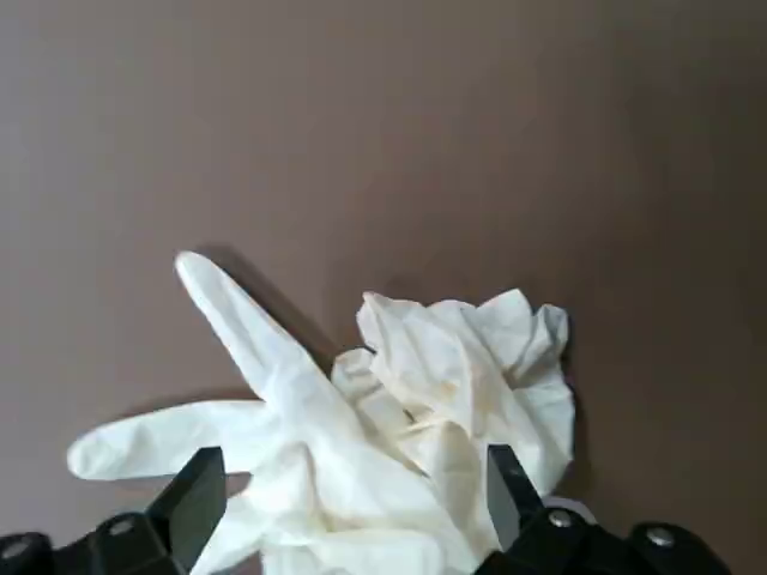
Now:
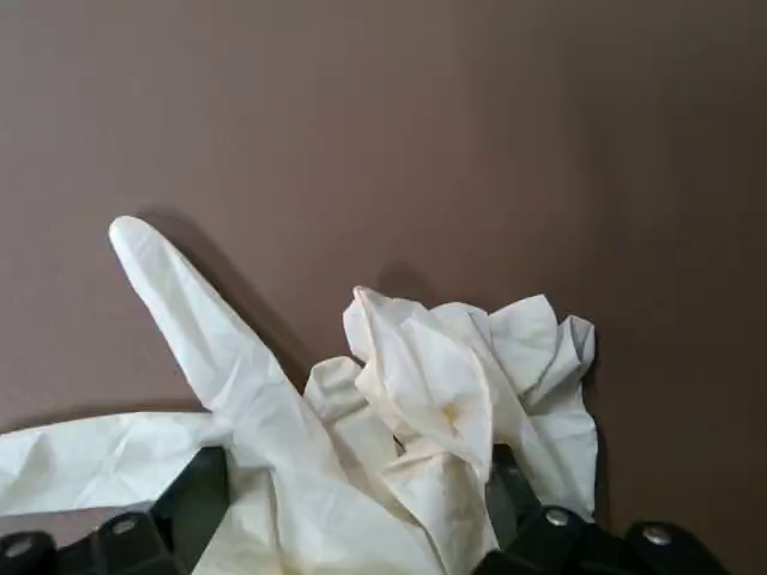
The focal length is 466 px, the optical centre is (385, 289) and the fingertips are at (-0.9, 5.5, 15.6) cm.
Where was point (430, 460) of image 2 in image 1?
[434, 427]
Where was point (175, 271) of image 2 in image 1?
[228, 292]
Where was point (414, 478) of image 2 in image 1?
[421, 441]
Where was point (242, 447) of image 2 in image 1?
[287, 424]
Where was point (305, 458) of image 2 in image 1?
[335, 430]
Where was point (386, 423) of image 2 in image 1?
[397, 399]
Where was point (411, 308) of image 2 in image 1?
[411, 307]
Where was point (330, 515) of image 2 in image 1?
[356, 474]
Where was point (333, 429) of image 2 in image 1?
[357, 405]
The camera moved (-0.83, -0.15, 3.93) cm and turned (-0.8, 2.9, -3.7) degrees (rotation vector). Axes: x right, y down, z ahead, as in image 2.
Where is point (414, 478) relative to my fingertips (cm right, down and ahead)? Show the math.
In image 1: (421, 441)
Lens distortion: small
Corrected for the turn = (421, 441) rotated by (0.8, -2.9, 3.7) degrees = (388, 435)
Disparity in y = 435 - 478 = -43 px
Pixels from centre = 435 - 289 = 146 px
Depth = (focal length * move down - pixels from centre * move ahead) / disparity = (466 * (-0.15) - 146 * 3.93) / (-43) = (-69.9 - 573.78) / (-43) = -643.68 / (-43) = 15.0 cm
Right of the camera = (x - centre x) * depth / focal length = (414 - 385) * 15.0 / 466 = 0.9 cm
Down from the camera = (y - centre y) * depth / focal length = (478 - 289) * 15.0 / 466 = 6.1 cm
From the fingertips = (right, down, depth) - fingertips = (0.9, 6.1, 15.0) - (-0.9, 5.5, 15.6) = (1.8, 0.6, -0.6) cm
Between the fingers? yes
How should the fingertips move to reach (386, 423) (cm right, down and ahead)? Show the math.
In image 1: (397, 399)
Lens distortion: small
Corrected for the turn = (397, 399) rotated by (0.8, -2.9, 3.7) degrees = (367, 392)
Disparity in y = 392 - 423 = -31 px
Pixels from centre = 392 - 289 = 103 px
Depth = (focal length * move down - pixels from centre * move ahead) / disparity = (466 * (-0.15) - 103 * 3.93) / (-31) = (-69.9 - 404.79) / (-31) = -474.69 / (-31) = 15.3 cm
Right of the camera = (x - centre x) * depth / focal length = (386 - 385) * 15.3 / 466 = 0.0 cm
Down from the camera = (y - centre y) * depth / focal length = (423 - 289) * 15.3 / 466 = 4.4 cm
From the fingertips = (right, down, depth) - fingertips = (0.0, 4.4, 15.3) - (-0.9, 5.5, 15.6) = (0.9, -1.1, -0.3) cm
Between the fingers? maybe
